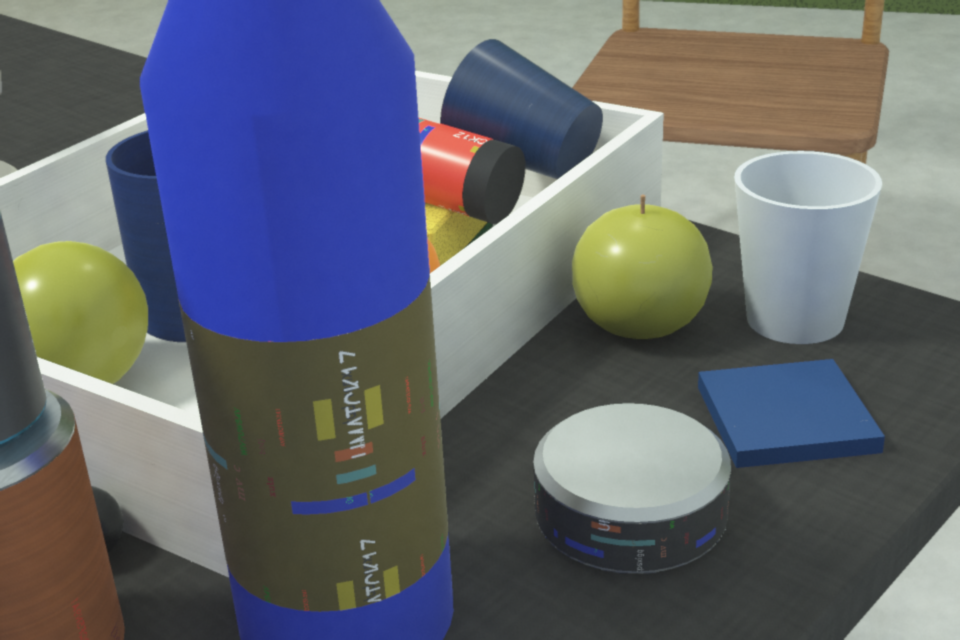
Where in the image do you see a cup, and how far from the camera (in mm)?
(522, 108), 760 mm

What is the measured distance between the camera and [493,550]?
0.564m

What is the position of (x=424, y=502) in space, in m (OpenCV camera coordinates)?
(-0.020, 0.067, 0.478)

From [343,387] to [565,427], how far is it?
0.173m

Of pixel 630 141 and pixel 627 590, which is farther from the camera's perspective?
pixel 630 141

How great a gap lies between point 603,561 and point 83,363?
0.917 feet

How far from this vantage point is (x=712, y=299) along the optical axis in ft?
2.455

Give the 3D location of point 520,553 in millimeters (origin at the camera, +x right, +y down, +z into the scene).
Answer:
(17, 101, 561)

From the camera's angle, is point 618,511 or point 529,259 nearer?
point 618,511

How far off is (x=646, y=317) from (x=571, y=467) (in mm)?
148

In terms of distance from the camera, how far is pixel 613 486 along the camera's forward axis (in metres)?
0.542

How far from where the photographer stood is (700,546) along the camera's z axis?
0.545m

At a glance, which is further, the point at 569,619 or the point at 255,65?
the point at 569,619

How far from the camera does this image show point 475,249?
0.650 m

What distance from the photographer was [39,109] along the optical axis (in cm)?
107.8

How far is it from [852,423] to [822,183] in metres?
0.157

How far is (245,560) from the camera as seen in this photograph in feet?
1.569

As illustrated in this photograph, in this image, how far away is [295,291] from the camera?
0.410m
